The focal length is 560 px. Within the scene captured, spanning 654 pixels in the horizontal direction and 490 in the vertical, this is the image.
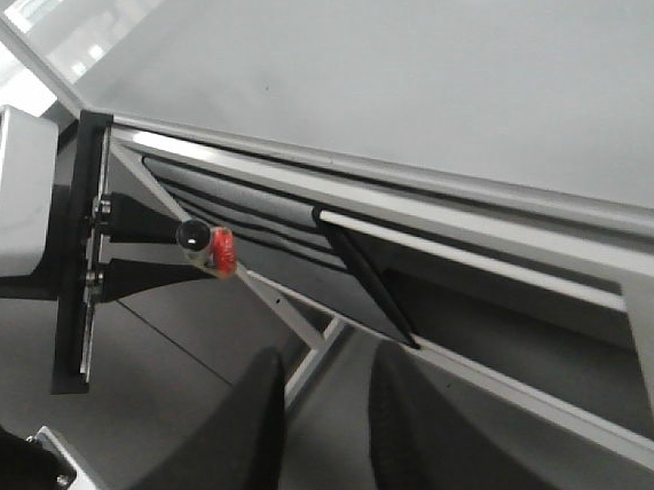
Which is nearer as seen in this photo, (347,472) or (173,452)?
(173,452)

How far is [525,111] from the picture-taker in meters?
0.269

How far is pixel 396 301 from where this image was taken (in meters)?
0.703

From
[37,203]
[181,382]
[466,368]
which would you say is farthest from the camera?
[181,382]

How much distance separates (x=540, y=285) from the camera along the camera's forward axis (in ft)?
1.324

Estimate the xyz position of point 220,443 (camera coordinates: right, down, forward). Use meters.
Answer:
(-0.015, 0.028, 0.079)

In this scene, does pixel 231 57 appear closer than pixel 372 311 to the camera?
Yes

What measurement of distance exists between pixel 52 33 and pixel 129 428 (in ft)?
2.491

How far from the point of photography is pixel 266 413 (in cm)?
9.5

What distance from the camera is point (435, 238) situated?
472mm

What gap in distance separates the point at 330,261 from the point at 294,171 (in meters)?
0.156

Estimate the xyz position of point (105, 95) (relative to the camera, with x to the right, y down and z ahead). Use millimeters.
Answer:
(-269, -182, 685)

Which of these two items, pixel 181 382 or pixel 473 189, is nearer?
pixel 473 189

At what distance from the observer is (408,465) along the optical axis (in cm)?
9.2

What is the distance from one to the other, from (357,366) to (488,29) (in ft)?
3.702

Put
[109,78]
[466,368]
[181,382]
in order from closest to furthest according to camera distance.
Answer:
[109,78] < [466,368] < [181,382]

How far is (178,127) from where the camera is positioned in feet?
1.985

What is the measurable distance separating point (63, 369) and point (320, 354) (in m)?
1.059

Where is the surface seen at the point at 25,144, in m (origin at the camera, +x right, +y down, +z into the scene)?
(-0.124, -0.041, 0.232)

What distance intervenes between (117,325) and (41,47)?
50.7cm

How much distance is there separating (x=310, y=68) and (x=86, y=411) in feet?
2.924

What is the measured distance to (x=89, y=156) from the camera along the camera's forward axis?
1.022 feet

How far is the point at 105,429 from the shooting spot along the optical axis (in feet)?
3.474
